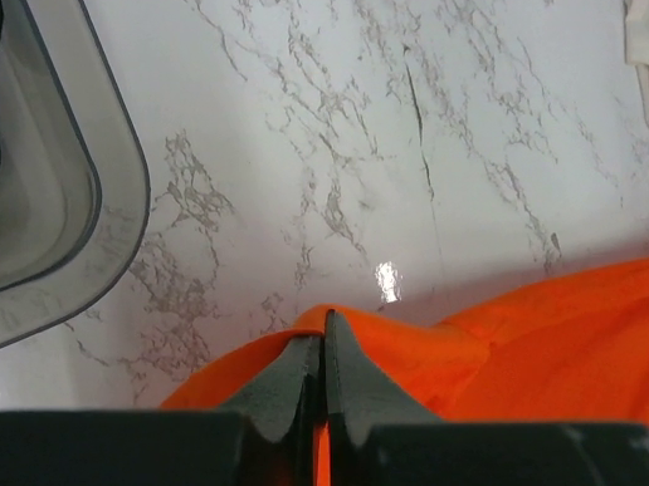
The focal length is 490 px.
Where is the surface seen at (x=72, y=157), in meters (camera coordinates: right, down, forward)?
(-0.114, -0.039, 0.224)

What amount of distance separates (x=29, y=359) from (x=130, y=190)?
0.11 m

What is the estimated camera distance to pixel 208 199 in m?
0.25

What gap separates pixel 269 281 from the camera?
26.3cm

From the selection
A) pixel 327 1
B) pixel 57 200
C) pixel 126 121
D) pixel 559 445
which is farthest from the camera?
pixel 327 1

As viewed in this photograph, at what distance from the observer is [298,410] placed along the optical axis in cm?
7.9

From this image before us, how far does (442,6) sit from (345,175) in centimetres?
14.4

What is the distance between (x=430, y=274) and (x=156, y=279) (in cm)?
16.7

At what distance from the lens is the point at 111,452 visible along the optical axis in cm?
3.2

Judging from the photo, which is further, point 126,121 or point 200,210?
point 200,210

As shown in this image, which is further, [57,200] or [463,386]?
[463,386]

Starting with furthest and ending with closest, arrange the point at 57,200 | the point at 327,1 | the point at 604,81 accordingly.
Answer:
the point at 604,81
the point at 327,1
the point at 57,200

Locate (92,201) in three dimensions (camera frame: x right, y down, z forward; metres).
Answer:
(-0.073, -0.013, 0.155)

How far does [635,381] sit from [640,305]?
0.06 metres

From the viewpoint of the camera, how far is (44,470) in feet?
0.10

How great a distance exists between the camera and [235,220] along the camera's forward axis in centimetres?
25.8

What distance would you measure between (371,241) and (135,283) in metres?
0.14

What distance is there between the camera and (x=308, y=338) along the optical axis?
11.9cm

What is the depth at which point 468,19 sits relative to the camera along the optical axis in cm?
34.5

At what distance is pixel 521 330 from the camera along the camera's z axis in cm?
31.3

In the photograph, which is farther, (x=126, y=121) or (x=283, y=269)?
(x=283, y=269)

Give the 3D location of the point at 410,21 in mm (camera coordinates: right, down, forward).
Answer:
(56, -142, 322)

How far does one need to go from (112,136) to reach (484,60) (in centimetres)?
28.3
